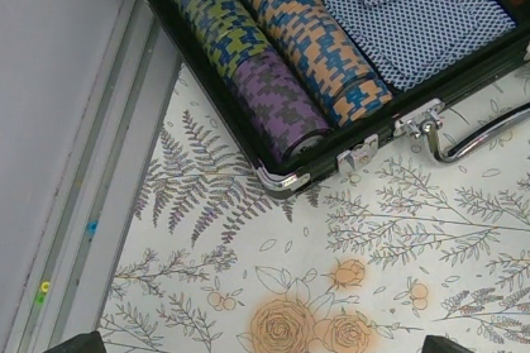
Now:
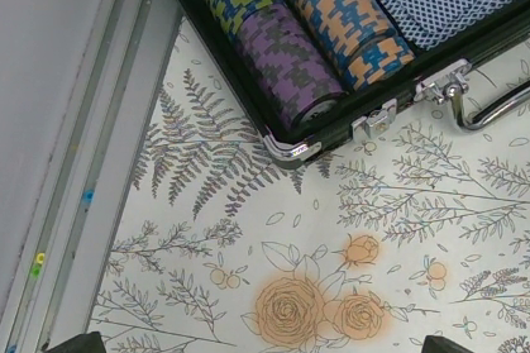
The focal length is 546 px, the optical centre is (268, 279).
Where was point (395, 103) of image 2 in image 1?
[376, 138]
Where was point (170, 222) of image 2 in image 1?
[169, 249]
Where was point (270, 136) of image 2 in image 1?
[262, 168]
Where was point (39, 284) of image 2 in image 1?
[44, 311]
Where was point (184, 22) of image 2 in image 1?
[183, 67]
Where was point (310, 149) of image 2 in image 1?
[300, 180]
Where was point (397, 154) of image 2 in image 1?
[380, 185]
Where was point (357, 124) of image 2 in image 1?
[342, 157]
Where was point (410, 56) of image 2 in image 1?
[389, 96]
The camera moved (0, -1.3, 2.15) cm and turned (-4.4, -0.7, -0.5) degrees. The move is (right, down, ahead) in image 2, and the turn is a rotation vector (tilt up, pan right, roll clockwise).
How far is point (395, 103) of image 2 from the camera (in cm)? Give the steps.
Same point in image 1: (376, 138)
Lens distortion: small
With the camera's turn undone = (376, 138) rotated by (4.4, 0.7, 0.5) degrees = (387, 93)
Disparity in y = 93 − 103 = -10 px
Pixels from centre = 93 − 279 = -186 px
Depth = (focal length × move down − pixels from centre × move ahead) / disparity = (546 × (-1.3) − (-186) × 2.15) / (-10) = (-709.8 − (-399.9)) / (-10) = -309.9 / (-10) = 31.0 cm
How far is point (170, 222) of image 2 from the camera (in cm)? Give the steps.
Same point in image 1: (169, 249)
Lens distortion: small
With the camera's turn undone = (169, 249) rotated by (4.4, 0.7, 0.5) degrees = (176, 206)
Disparity in y = 206 − 222 = -16 px
Pixels from centre = 206 − 279 = -73 px
Depth = (focal length × move down − pixels from centre × move ahead) / disparity = (546 × (-1.3) − (-73) × 2.15) / (-16) = (-709.8 − (-156.95)) / (-16) = -552.85 / (-16) = 34.6 cm
